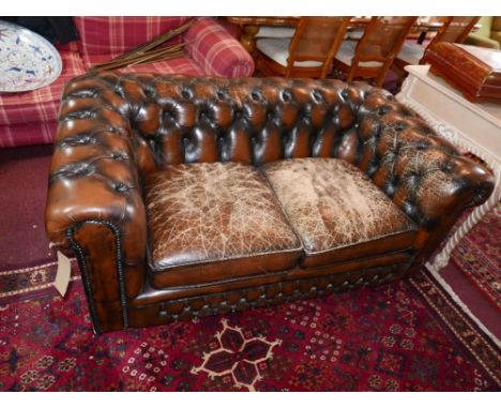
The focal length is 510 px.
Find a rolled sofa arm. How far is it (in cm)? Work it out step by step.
Position in the image: (99, 198)
Edges: (86, 80), (111, 329)
Apparent span = sqrt((111 - 86)^2 + (329 - 80)^2) = 250 px
Physical span ≈ 76.3 cm
Depth = focal length * physical span / apparent span = 510 * 76.3 / 250 = 155.7 cm
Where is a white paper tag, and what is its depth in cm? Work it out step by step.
Position in the image: (62, 274)
Edges: (61, 296), (63, 255)
Apparent span = sqrt((63 - 61)^2 + (296 - 255)^2) = 41 px
Physical span ≈ 13.9 cm
Depth = focal length * physical span / apparent span = 510 * 13.9 / 41 = 172.9 cm
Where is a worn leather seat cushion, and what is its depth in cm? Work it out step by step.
Position in the image: (214, 225)
Edges: (147, 214), (300, 241)
Apparent span = sqrt((300 - 147)^2 + (241 - 214)^2) = 155 px
Physical span ≈ 53.7 cm
Depth = focal length * physical span / apparent span = 510 * 53.7 / 155 = 176.7 cm
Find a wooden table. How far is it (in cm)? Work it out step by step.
Position in the image: (292, 20)
Edges: (228, 20), (442, 25)
Apparent span = sqrt((442 - 228)^2 + (25 - 20)^2) = 214 px
Physical span ≈ 128.0 cm
Depth = focal length * physical span / apparent span = 510 * 128.0 / 214 = 305.0 cm
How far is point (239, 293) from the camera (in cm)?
184.2
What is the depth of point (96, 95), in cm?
182.1
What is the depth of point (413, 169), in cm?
200.6
